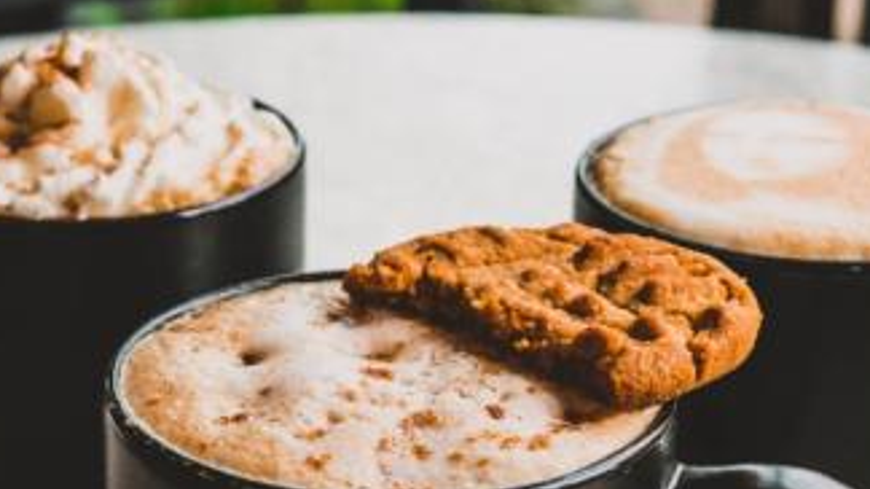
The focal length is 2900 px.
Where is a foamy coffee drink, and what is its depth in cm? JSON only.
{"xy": [355, 398], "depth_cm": 49.2}
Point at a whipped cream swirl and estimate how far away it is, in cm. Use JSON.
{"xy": [76, 135], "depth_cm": 58.5}
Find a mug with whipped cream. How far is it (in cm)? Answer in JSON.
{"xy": [14, 302], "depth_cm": 57.0}
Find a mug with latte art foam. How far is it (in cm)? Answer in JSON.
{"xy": [849, 345], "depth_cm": 55.6}
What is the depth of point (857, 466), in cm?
57.1
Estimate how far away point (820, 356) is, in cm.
55.8
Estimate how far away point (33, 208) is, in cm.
56.6
